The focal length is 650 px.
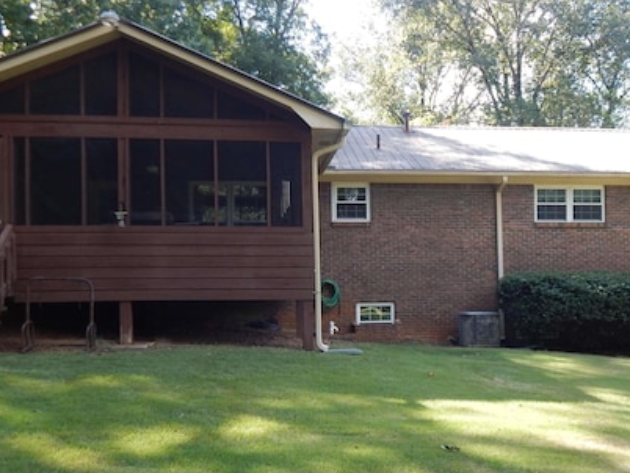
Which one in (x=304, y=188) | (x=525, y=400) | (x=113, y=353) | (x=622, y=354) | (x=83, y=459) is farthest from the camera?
(x=622, y=354)

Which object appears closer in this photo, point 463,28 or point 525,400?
point 525,400

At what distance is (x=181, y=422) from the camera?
5956mm

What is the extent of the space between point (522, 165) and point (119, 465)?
41.4 feet

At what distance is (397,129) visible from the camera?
1839 cm

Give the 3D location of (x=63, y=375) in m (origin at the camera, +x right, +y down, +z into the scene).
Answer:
(-2.93, 1.63, 7.72)

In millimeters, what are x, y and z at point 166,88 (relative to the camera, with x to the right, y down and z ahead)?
(-2414, -2420, 10977)

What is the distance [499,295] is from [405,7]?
2123 centimetres

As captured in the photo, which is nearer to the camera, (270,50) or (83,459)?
(83,459)

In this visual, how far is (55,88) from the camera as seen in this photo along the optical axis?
10.8 meters

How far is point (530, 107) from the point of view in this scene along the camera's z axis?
30816mm

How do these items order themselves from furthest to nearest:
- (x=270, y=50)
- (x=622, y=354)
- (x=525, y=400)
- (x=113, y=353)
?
(x=270, y=50), (x=622, y=354), (x=113, y=353), (x=525, y=400)

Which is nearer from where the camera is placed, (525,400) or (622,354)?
(525,400)

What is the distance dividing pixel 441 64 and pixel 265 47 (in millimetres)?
11295

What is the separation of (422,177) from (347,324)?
3714 mm

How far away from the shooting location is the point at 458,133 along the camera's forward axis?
18.4m

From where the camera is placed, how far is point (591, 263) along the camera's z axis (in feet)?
49.1

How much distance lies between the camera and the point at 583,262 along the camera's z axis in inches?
588

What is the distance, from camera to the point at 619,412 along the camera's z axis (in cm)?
710

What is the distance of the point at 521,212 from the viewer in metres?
14.9

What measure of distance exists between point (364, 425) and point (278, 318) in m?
8.18

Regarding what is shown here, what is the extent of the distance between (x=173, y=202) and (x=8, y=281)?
2.72 meters

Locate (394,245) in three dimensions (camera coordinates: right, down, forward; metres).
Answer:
(1.79, 0.20, 14.51)
